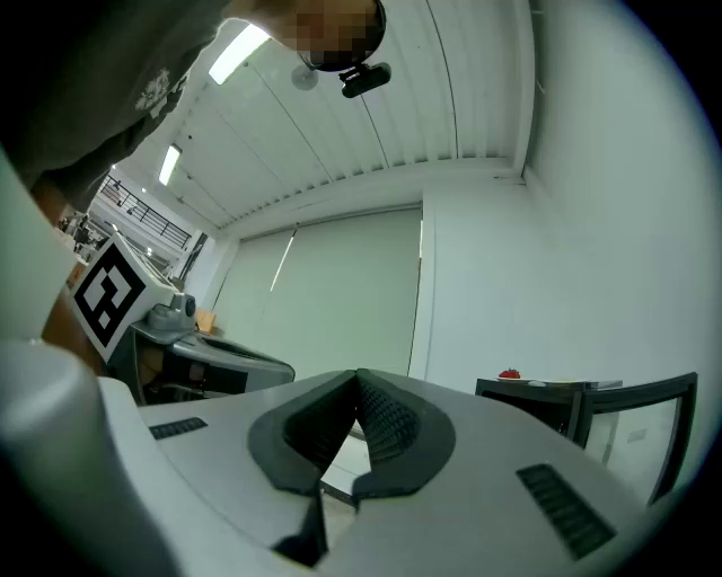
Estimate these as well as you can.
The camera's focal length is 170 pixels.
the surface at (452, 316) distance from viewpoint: 38.4 in
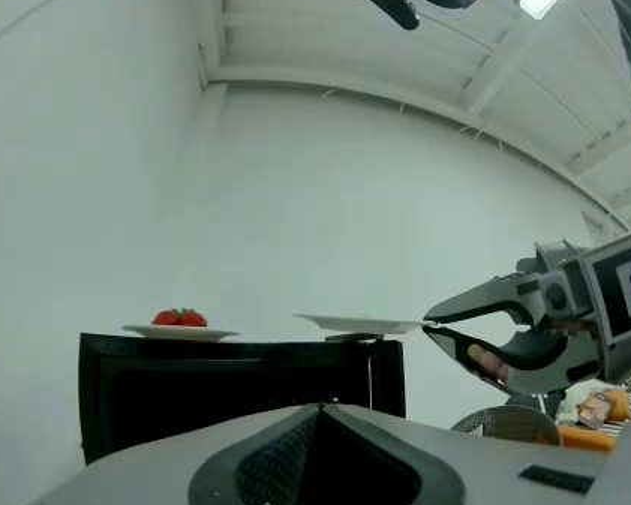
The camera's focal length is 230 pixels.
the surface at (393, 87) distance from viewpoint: 57.1 in
